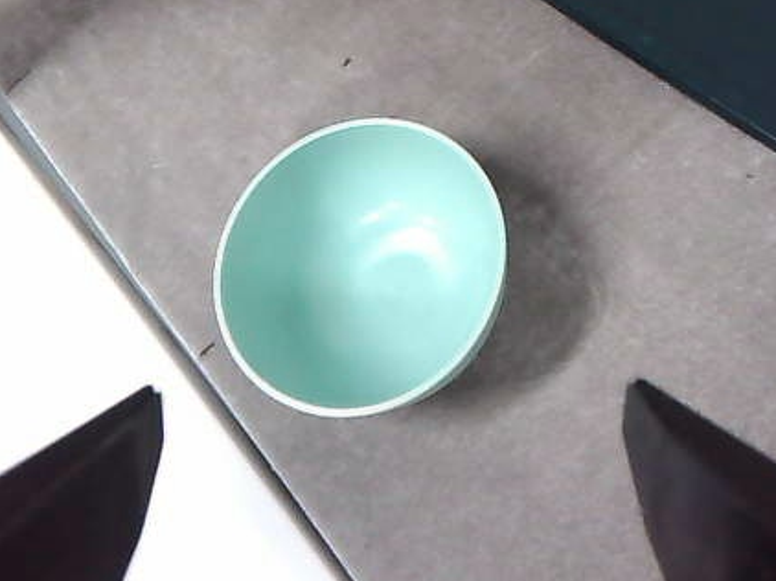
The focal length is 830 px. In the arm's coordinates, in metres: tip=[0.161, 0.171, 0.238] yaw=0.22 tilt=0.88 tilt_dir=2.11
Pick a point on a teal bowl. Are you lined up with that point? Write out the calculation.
Teal bowl: pixel (361, 260)
Where the gripper would land if it went straight down: (595, 535)
Error right in the picture ≈ -0.091 m
Error up in the picture ≈ 0.116 m
Picture right, in the arm's axes = (cos(yaw), sin(yaw)) = (cos(0.22), sin(0.22)) = (0.976, 0.218)
Picture up, in the arm's axes = (-sin(yaw), cos(yaw)) = (-0.218, 0.976)
Move = error right × picture right + error up × picture up = -0.091 × (0.976, 0.218) + 0.116 × (-0.218, 0.976) = (-0.114, 0.093) m
Goal = tip + move = (0.161, 0.171) + (-0.114, 0.093) = (0.047, 0.264) m
Length of the move = √((-0.114)² + 0.093²) = 0.147 m
Lined up (within 0.02 m)? 0.147 ≥ 0.02, so no
